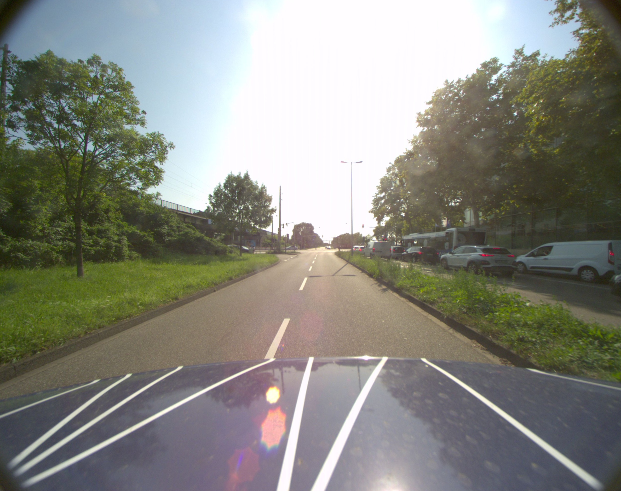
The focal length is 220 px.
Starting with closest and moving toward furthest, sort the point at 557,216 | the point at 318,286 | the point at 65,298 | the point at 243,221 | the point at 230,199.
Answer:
the point at 65,298 → the point at 318,286 → the point at 230,199 → the point at 243,221 → the point at 557,216

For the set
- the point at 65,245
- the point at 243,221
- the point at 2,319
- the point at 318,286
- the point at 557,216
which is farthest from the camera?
the point at 557,216

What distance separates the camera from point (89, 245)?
395 inches

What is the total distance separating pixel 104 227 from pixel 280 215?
3010 centimetres

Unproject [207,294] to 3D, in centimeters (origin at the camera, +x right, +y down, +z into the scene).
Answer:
(-346, 153, 722)

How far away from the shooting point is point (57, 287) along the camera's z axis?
21.6ft

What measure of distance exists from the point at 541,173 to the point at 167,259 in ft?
87.1

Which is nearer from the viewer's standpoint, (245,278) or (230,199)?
(245,278)

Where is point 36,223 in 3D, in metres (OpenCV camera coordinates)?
(-11.33, -1.00, 8.96)

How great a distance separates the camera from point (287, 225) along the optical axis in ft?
157

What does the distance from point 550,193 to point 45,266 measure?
31050 mm

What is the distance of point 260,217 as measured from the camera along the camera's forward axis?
20.6 metres

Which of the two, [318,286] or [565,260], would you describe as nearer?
[318,286]

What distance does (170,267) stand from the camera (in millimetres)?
12148

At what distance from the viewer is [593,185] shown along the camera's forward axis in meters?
11.1

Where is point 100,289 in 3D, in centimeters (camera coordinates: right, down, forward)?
(-680, 133, 703)

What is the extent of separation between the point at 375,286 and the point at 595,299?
21.2 feet

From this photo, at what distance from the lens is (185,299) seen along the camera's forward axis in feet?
21.1

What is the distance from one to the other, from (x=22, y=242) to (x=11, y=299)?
5.53m

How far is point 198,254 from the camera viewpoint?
18.5 m

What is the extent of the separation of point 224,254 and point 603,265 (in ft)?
82.0

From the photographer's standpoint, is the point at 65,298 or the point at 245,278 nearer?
the point at 65,298

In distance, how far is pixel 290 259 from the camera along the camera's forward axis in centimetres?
2570
